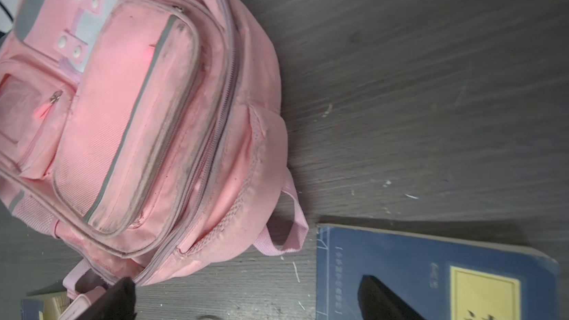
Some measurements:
Prompt: Relative to the gripper in the camera image, which side does the blue book @ (481, 289) leave unoccupied, left or right?
Response: left

Prompt: For someone being photographed and looking back at this camera, is the bag @ (123, 122) on their right or left?
Response: right

Prompt: Between the bag @ (123, 122) and the image centre, which has the smaller pixel x-coordinate, the centre or the object?
Response: the object

Prompt: Suppose a robot labels objects in order along a horizontal pass, and the blue book @ (481, 289) gets an earlier label than the pink strap @ (294, 242). Did it start at the left or right?
Response: right

